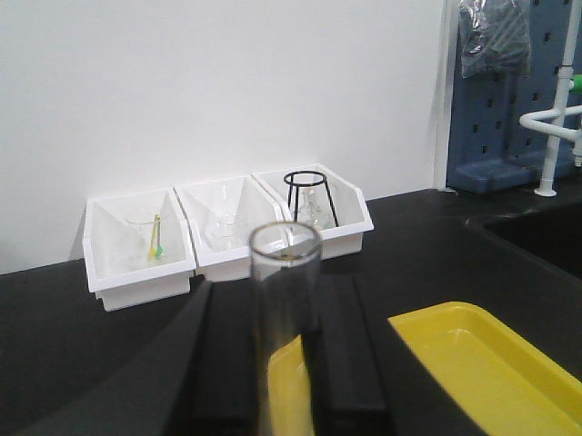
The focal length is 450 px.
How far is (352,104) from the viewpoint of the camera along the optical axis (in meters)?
0.950

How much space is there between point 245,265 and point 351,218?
0.225 metres

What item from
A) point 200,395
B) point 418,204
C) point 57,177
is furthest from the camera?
point 418,204

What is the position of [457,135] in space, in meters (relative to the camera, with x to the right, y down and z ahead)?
(0.408, -0.148, 1.042)

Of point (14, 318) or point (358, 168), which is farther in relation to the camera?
point (358, 168)

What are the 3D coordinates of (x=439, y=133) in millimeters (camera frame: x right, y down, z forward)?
(369, -155, 1050)

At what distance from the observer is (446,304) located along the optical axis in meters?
0.609

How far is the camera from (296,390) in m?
0.099

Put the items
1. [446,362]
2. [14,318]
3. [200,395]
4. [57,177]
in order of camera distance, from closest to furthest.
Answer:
1. [200,395]
2. [446,362]
3. [14,318]
4. [57,177]

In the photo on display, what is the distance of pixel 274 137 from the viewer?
0.912 m

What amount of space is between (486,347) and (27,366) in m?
0.587

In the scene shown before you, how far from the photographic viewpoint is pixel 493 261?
2.518ft

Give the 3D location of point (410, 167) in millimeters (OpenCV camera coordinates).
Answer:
(305, -76, 1061)

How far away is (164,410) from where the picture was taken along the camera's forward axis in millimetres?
66

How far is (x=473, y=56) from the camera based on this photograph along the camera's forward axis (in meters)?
0.915

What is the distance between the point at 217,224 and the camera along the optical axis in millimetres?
905

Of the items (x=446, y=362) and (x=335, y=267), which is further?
(x=335, y=267)

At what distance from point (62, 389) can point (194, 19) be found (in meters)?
0.602

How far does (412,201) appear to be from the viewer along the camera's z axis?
1.026 m

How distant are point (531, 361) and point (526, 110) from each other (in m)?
0.767

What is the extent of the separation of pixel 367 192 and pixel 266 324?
966 mm

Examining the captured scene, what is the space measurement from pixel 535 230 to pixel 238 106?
668mm
